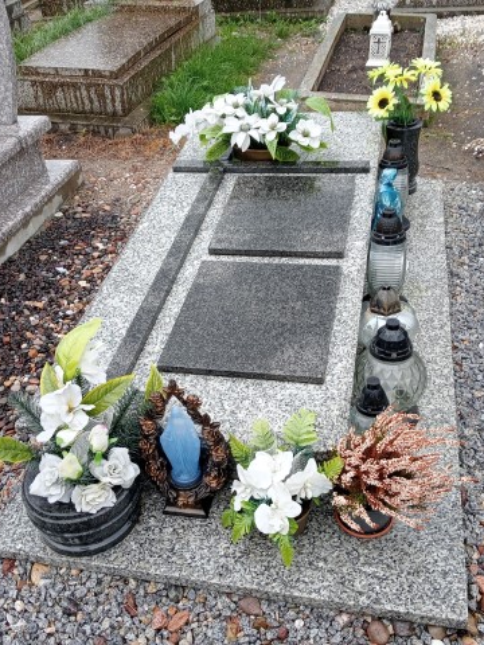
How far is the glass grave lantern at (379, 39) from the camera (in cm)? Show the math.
Edges: (384, 9), (376, 67)
Physical span ≈ 37.6 cm
Span in the image = √((384 - 376)² + (67 - 9)²) = 59 px
Focal length ≈ 690 px
Depth = focal length × physical span / span in the image = 690 × 37.6 / 59 = 439.7 cm
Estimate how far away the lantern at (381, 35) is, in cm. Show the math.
Edges: (384, 9), (376, 67)
Physical span ≈ 37.6 cm
Span in the image = √((384 - 376)² + (67 - 9)²) = 59 px
Depth = focal length × physical span / span in the image = 690 × 37.6 / 59 = 439.7 cm
